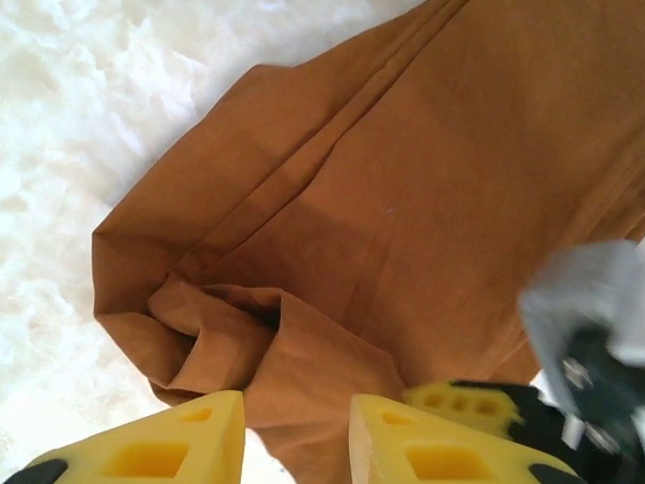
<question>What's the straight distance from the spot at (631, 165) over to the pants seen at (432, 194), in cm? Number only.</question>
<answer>16.7</answer>
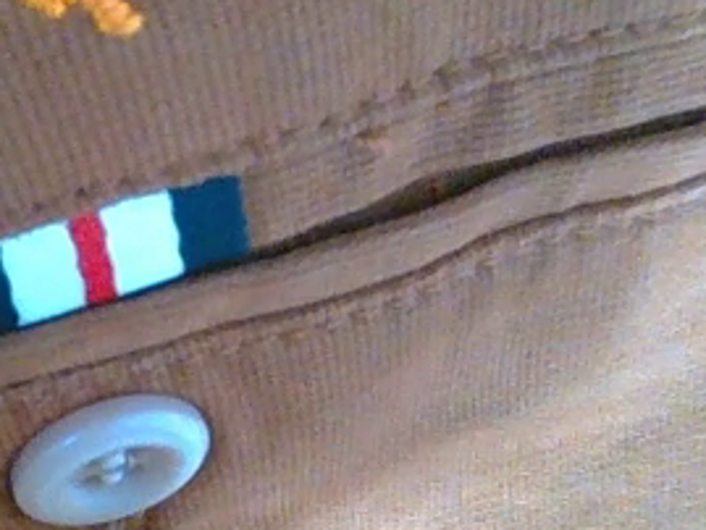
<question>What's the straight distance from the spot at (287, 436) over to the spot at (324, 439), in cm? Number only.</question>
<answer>0.4</answer>
